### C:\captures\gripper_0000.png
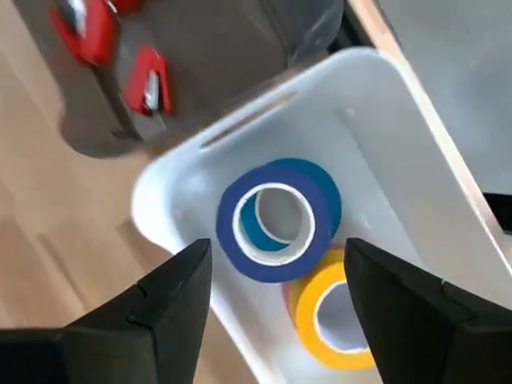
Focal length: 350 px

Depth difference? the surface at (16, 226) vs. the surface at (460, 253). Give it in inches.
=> 1.7 in.
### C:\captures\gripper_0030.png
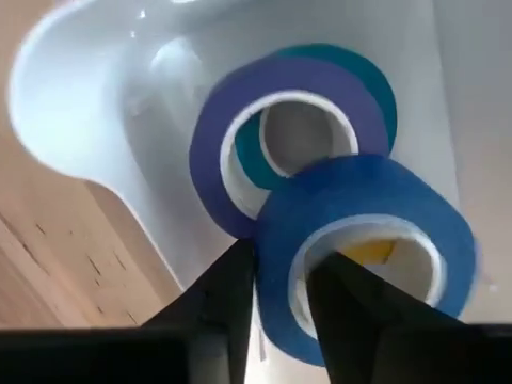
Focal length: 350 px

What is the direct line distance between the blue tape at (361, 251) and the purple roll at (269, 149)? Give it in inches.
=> 2.2 in.
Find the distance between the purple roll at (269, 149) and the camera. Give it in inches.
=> 5.2 in.
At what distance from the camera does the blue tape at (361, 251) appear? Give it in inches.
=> 3.7 in.
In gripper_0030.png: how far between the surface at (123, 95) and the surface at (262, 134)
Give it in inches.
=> 2.0 in.
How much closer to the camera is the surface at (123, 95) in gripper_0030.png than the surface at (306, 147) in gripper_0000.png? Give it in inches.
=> 4.1 in.
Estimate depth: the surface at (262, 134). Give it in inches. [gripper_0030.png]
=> 5.0 in.
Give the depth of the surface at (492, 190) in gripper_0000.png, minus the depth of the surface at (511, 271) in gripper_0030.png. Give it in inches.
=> 38.8 in.
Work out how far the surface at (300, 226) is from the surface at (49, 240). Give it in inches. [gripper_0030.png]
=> 5.5 in.
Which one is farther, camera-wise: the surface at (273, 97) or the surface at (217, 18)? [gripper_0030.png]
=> The surface at (217, 18).
